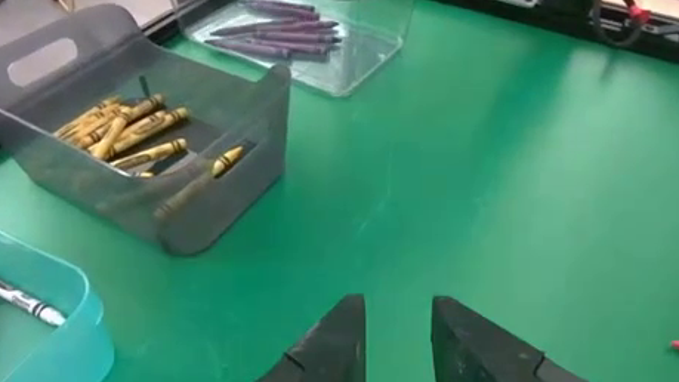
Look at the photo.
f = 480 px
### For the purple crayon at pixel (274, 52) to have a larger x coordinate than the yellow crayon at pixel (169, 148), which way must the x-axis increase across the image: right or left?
right

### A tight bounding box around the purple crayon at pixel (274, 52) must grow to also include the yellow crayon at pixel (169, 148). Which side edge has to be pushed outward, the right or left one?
left

